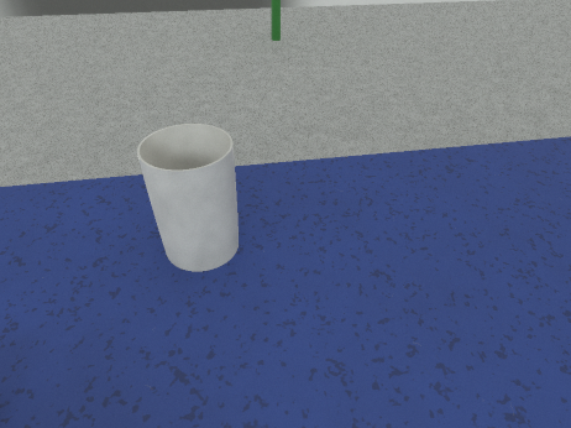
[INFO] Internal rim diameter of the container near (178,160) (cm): 5.6
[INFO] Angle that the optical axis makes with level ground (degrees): 40
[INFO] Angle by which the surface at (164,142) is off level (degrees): 90
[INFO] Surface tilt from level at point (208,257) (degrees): 88
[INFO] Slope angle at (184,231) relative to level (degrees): 89
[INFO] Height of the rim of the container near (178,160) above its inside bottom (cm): 8.0
